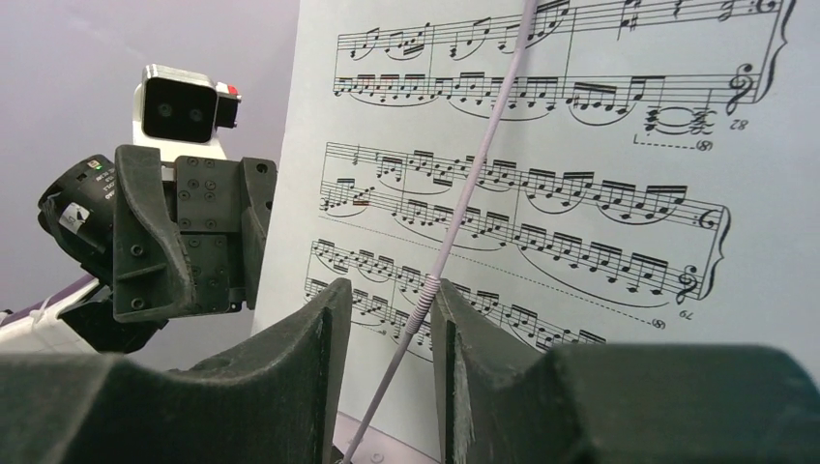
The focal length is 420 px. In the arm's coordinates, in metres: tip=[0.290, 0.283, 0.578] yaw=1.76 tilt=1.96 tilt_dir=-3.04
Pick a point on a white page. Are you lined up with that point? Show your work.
White page: pixel (644, 198)
Going straight down, the gripper lands at: (418, 384)
Error right in the image ~ 0.077 m
Error up in the image ~ -0.023 m (as if seen from straight overhead; perspective puts the point's pixel above the landing spot)
Image right, in the arm's axes = (cos(yaw), sin(yaw)) = (cos(1.76), sin(1.76)) = (-0.188, 0.982)
Image up, in the arm's axes = (-sin(yaw), cos(yaw)) = (-0.982, -0.188)
Move = error right * image right + error up * image up = 0.077 * (-0.188, 0.982) + (-0.023) * (-0.982, -0.188) = (0.008, 0.080) m
Goal = tip + move = (0.290, 0.283) + (0.008, 0.080) = (0.298, 0.363) m
Distance to move = sqrt(0.008**2 + 0.080**2) = 0.080 m
Lined up (within 0.02 m)? 0.080 >= 0.02, so no
